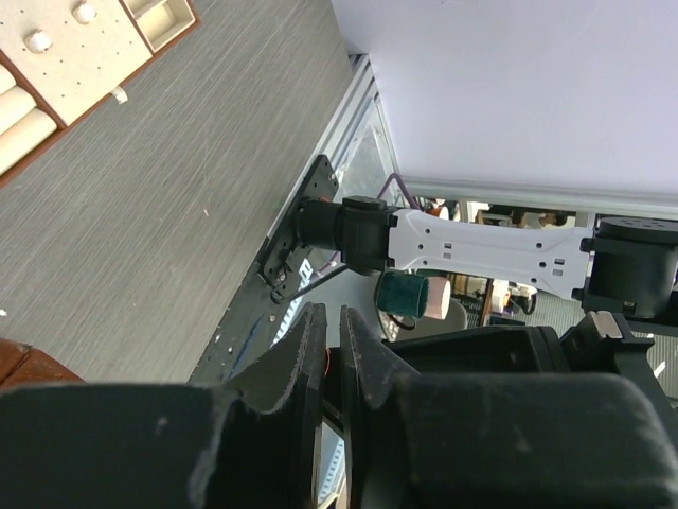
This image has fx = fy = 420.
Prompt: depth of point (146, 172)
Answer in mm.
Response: 345 millimeters

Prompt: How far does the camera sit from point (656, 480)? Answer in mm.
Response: 29 millimeters

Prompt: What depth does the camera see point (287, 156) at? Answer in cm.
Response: 52.1 centimeters

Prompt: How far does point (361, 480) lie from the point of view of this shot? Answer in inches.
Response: 2.6 inches

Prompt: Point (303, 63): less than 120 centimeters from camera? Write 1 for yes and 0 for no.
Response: 1

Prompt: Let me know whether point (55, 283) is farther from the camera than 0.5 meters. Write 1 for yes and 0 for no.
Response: 0

